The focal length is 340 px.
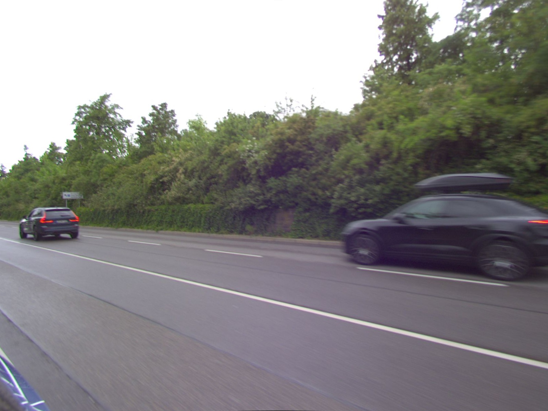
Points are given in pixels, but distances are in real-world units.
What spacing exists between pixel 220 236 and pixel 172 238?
3006mm

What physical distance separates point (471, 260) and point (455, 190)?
167 inches

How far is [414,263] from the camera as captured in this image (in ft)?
24.5

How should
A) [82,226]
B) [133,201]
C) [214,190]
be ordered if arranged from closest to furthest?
[82,226] < [214,190] < [133,201]

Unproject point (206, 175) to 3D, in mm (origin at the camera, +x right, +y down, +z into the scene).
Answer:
(-4038, -1754, 20527)

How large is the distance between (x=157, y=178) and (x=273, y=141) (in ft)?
36.8

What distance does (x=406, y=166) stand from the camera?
11470 millimetres

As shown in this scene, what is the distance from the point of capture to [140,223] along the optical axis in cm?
2324

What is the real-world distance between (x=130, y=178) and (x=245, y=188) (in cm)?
1390

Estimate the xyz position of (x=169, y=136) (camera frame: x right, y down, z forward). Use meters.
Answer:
(-9.93, -6.36, 32.46)

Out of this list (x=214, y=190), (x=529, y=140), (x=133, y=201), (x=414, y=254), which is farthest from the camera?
(x=133, y=201)

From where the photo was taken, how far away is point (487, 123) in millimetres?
9831

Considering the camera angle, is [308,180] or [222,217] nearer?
[308,180]

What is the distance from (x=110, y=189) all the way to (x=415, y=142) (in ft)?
85.4

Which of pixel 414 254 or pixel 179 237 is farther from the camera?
pixel 179 237

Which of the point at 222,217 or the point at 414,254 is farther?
the point at 222,217

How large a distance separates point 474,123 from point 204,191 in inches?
569

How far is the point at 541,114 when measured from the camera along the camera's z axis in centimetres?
952

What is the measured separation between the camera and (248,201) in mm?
15885

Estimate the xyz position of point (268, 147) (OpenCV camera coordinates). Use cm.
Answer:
(-27, -261, 1577)

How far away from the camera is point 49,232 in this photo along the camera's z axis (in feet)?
52.7

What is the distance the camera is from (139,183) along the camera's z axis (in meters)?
26.5

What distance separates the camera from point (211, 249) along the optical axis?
12.5 meters
